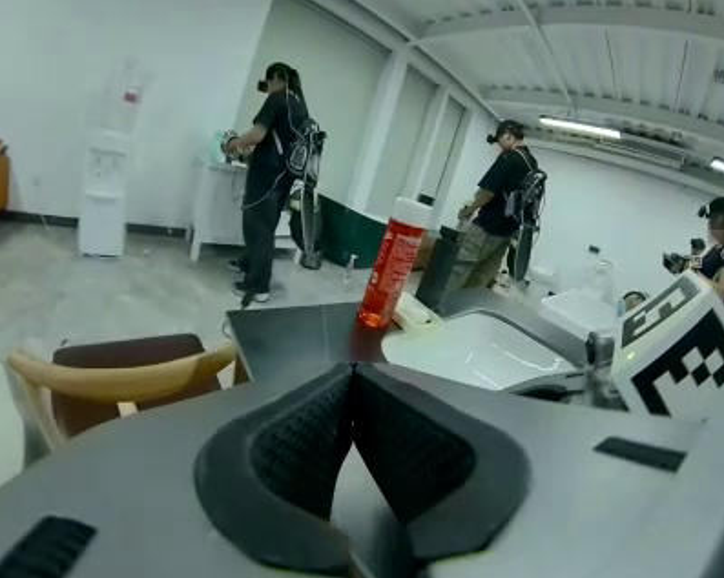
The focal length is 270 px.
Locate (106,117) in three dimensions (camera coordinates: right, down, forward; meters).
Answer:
(-1.624, -0.987, 1.111)

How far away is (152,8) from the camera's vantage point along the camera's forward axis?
106.2 cm

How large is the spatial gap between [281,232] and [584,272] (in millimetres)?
4537

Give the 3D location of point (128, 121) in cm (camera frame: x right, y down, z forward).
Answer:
(-152.6, -100.6, 122.0)

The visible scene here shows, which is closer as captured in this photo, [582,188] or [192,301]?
[192,301]

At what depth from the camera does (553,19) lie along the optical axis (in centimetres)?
130.3

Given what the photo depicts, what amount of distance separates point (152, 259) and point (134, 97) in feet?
3.756

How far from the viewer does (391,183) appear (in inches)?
142.30

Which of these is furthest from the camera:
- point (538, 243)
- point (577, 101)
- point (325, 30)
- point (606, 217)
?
point (538, 243)

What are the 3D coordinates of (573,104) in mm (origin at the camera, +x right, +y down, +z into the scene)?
(2741, -2170, 2480)

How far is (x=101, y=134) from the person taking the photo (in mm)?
1105

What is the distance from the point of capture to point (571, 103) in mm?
2413

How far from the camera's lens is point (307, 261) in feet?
8.442

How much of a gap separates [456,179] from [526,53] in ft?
7.380

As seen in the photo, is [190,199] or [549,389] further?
[190,199]

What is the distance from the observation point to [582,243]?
3742mm

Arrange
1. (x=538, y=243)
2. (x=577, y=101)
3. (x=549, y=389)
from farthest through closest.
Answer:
(x=538, y=243) → (x=577, y=101) → (x=549, y=389)

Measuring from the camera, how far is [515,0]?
1.387 meters

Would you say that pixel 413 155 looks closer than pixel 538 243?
Yes

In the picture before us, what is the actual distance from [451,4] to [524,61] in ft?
3.897

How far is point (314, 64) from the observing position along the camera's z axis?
2181mm

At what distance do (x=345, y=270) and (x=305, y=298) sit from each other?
0.784 meters

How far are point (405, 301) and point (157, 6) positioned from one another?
271.7cm
